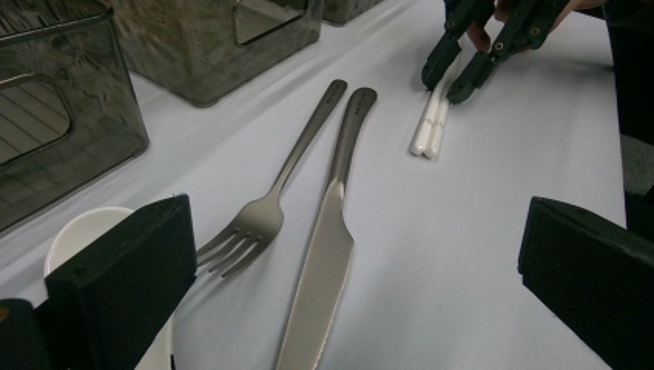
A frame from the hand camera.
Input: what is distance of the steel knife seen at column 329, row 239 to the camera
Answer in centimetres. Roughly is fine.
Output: about 17 centimetres
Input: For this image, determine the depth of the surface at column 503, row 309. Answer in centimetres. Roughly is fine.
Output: about 16 centimetres
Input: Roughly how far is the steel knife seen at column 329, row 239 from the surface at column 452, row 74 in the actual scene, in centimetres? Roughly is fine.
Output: about 21 centimetres
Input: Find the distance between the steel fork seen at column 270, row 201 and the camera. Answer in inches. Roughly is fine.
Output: about 7 inches
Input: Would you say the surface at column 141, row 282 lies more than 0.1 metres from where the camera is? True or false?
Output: false
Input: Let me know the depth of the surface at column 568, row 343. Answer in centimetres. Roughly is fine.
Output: about 15 centimetres
